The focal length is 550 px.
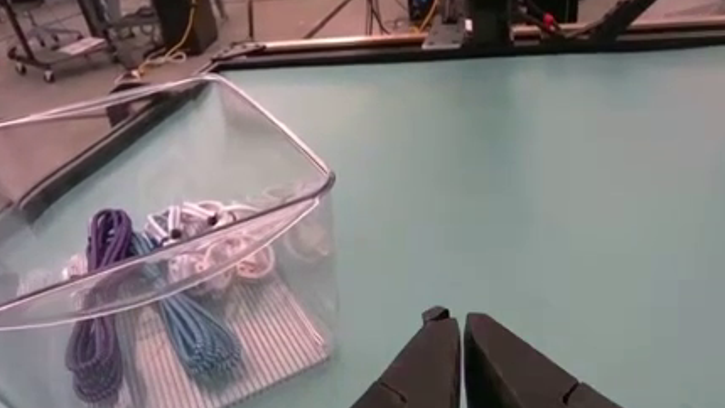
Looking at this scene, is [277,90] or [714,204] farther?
[277,90]

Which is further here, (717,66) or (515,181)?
(717,66)

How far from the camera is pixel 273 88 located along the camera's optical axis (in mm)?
575

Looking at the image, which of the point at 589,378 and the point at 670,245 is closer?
the point at 589,378

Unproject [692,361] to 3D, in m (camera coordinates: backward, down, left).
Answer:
(-0.221, 0.069, -0.144)

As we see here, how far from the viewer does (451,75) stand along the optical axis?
52.8cm

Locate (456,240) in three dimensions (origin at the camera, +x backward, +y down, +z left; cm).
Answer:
(-31.9, 2.2, -5.6)

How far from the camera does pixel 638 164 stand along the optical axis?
1.142 feet

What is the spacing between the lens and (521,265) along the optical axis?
0.290m

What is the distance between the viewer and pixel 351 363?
0.849 ft

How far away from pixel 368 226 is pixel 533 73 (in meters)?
0.252

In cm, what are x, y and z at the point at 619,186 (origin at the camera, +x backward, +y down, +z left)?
(-33.2, -1.1, -16.3)

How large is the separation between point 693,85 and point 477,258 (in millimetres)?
272

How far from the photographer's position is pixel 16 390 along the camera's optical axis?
0.695 feet

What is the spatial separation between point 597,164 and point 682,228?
82mm

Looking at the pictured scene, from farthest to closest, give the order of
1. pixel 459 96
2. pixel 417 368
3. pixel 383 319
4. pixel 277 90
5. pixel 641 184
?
pixel 277 90 > pixel 459 96 > pixel 641 184 > pixel 383 319 > pixel 417 368

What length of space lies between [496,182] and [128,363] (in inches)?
9.45

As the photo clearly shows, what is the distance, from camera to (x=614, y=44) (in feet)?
1.822

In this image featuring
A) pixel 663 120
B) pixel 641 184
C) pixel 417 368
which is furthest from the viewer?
pixel 663 120

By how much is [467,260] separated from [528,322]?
57 millimetres

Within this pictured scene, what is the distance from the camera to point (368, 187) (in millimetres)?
384

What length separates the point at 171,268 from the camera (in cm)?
21.2

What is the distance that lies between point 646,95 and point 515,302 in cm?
25.6
